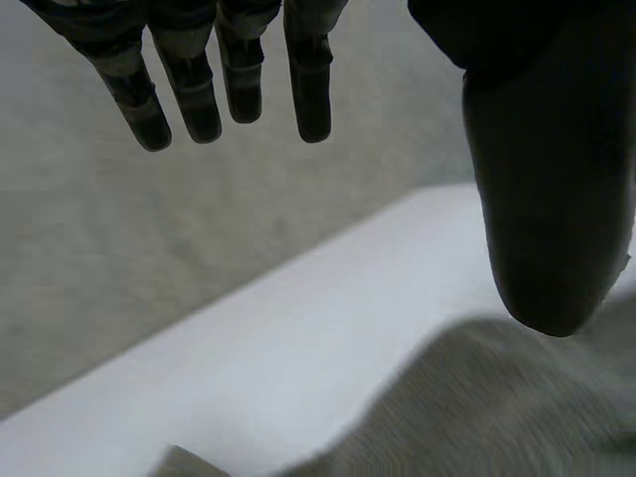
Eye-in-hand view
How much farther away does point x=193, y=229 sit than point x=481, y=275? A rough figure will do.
0.16 metres
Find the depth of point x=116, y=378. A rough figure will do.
0.52 metres
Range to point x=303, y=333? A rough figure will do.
0.48 metres
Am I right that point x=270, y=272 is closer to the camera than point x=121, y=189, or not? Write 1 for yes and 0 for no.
0
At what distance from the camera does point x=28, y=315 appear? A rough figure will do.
0.51 metres
